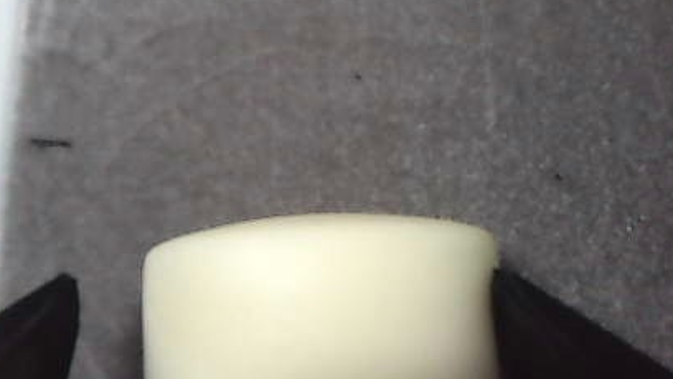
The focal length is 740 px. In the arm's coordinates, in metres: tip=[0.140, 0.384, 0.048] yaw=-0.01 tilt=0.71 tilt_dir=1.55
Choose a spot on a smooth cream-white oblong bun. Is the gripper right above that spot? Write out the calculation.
Smooth cream-white oblong bun: pixel (314, 340)
Going straight down, the gripper lands at: (288, 297)
Offset right in the image ≈ 0.003 m
Offset up in the image ≈ -0.008 m
Image right, in the arm's axes = (cos(yaw), sin(yaw)) = (cos(-0.01), sin(-0.01)) = (1.000, -0.010)
Image up, in the arm's axes = (-sin(yaw), cos(yaw)) = (0.010, 1.000)
Move = offset right × image right + offset up × image up = 0.003 × (1.000, -0.010) + (-0.008) × (0.010, 1.000) = (0.003, -0.008) m
Goal = tip + move = (0.140, 0.384) + (0.003, -0.008) = (0.143, 0.376) m
Distance to move = √(0.003² + (-0.008)²) = 0.009 m
Lined up (within 0.02 m)? 0.009 < 0.02, so yes
